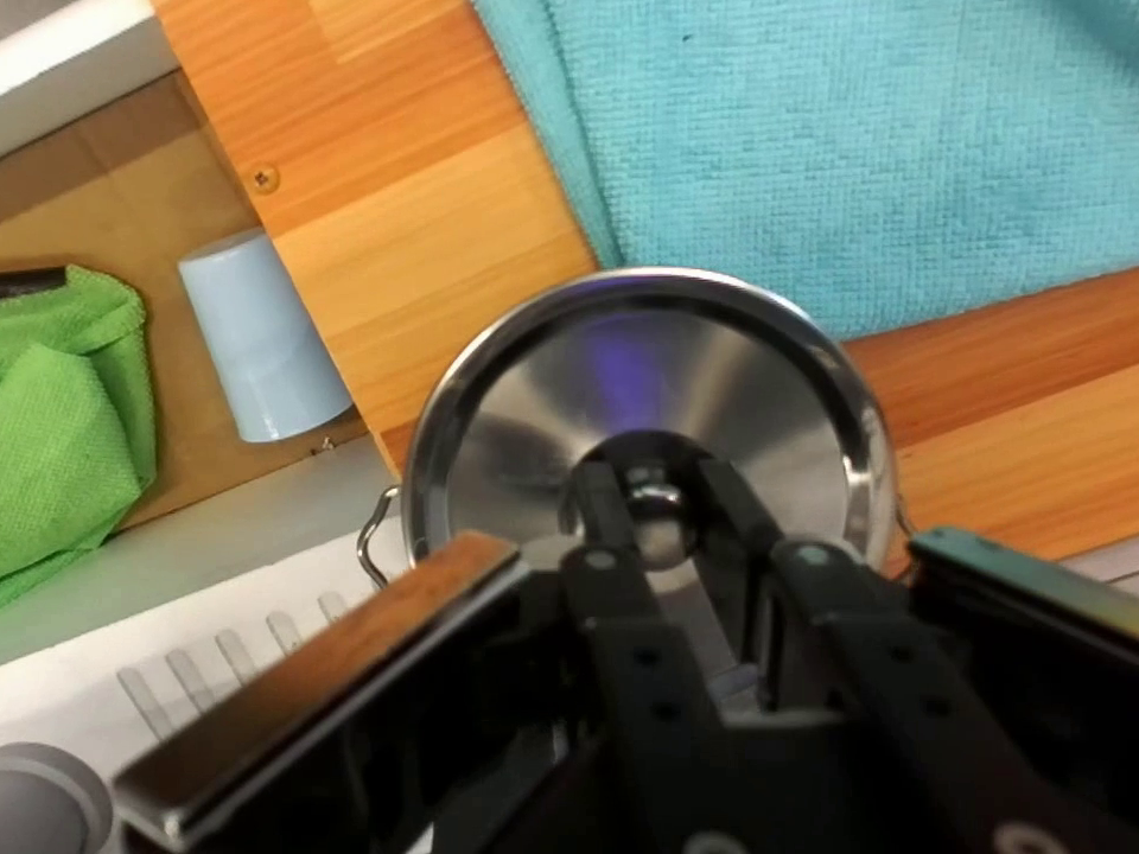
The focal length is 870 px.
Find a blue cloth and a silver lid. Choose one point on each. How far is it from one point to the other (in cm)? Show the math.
Blue cloth: at (901, 154), depth ≈ 21.0 cm
Silver lid: at (632, 367), depth ≈ 17.3 cm
Difference across the image ≈ 8.8 cm
Depth difference = 21.0 - 17.3 = 3.7 cm
Distance = √(difference across the image² + depth difference²) = √(8.8² + 3.7²) = 9.5 cm
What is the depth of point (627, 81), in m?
0.203
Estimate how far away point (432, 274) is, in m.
0.230
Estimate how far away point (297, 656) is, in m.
0.102
